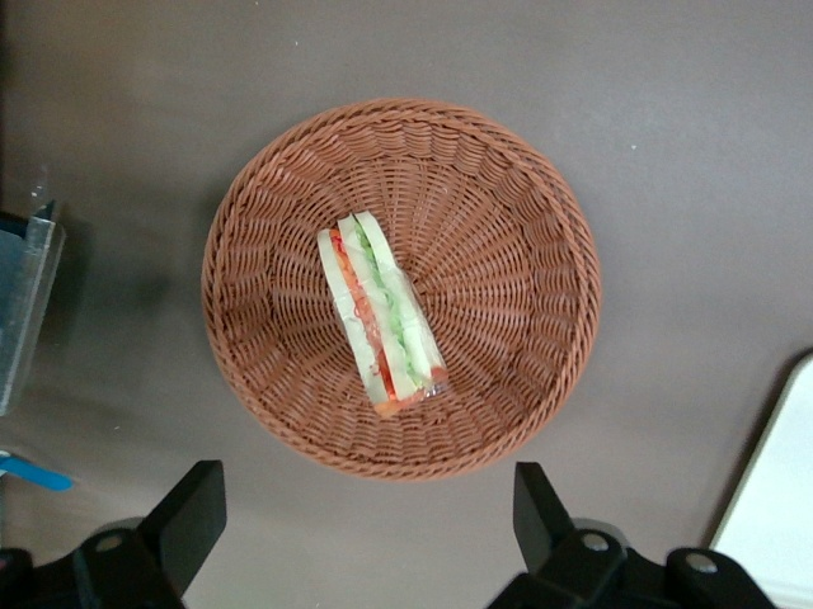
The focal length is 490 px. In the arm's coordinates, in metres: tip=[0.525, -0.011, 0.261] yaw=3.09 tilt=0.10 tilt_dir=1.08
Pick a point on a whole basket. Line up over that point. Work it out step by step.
Whole basket: at (508, 254)
Spot straight below the gripper: (400, 328)
Offset right in the picture ≈ 0.081 m
Offset up in the picture ≈ 0.035 m
Picture right, in the arm's axes = (cos(yaw), sin(yaw)) = (cos(3.09), sin(3.09)) = (-0.999, 0.052)
Picture up, in the arm's axes = (-sin(yaw), cos(yaw)) = (-0.052, -0.999)
Move = offset right × picture right + offset up × picture up = 0.081 × (-0.999, 0.052) + 0.035 × (-0.052, -0.999) = (-0.083, -0.031) m
Target = tip + move = (0.525, -0.011) + (-0.083, -0.031) = (0.442, -0.042) m
Distance to move = √((-0.083)² + (-0.031)²) = 0.089 m
Already lined up (within 0.02 m)? 0.089 ≥ 0.02, so no
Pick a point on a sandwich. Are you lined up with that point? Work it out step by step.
Sandwich: at (379, 316)
Spot straight below the gripper: (400, 328)
Offset right in the picture ≈ -0.013 m
Offset up in the picture ≈ 0.006 m
Picture right, in the arm's axes = (cos(yaw), sin(yaw)) = (cos(3.09), sin(3.09)) = (-0.999, 0.052)
Picture up, in the arm's axes = (-sin(yaw), cos(yaw)) = (-0.052, -0.999)
Move = offset right × picture right + offset up × picture up = -0.013 × (-0.999, 0.052) + 0.006 × (-0.052, -0.999) = (0.013, -0.007) m
Target = tip + move = (0.525, -0.011) + (0.013, -0.007) = (0.538, -0.018) m
Distance to move = √(0.013² + (-0.007)²) = 0.015 m
Lined up (within 0.02 m)? 0.015 < 0.02, so yes
